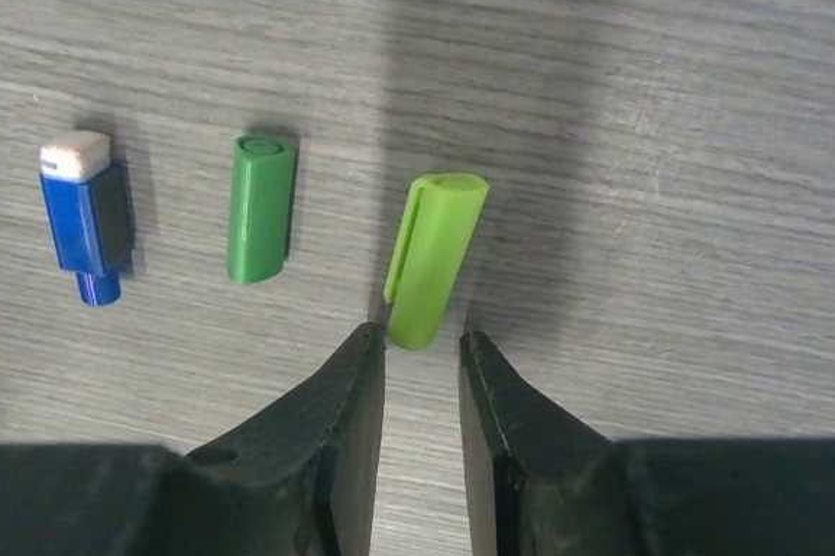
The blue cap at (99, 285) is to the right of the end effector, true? No.
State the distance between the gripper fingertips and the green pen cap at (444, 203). 4.3cm.
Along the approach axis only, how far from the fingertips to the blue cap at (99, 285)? 0.7cm.
